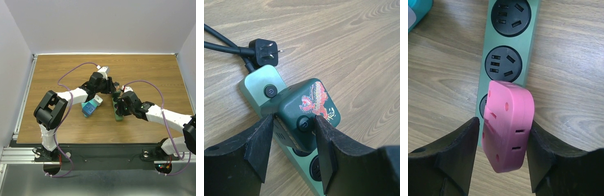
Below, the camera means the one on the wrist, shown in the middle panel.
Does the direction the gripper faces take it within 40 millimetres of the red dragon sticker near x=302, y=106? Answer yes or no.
yes
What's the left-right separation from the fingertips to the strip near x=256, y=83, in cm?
From here, 4.5 centimetres left.
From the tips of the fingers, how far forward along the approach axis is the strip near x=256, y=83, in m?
0.052 metres more.
